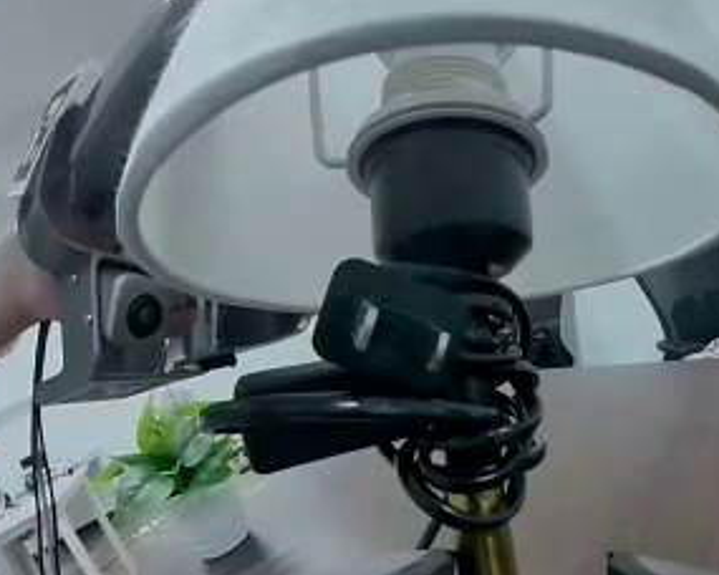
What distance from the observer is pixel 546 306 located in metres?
1.88

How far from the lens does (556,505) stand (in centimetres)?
27.2

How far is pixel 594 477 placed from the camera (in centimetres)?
28.3

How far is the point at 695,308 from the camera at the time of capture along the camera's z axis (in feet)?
3.58

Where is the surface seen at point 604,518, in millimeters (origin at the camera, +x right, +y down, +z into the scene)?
(182, 185, 223)

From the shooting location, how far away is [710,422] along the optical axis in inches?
10.42

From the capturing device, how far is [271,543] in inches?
17.67

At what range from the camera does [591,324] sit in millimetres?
1825

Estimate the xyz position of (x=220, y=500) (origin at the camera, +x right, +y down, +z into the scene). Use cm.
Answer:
(-19.3, 25.2, 46.5)

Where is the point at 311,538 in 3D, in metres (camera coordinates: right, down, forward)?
(-0.079, 0.291, 0.423)

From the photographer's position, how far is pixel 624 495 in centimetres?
23.6

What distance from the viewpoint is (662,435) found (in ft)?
0.96
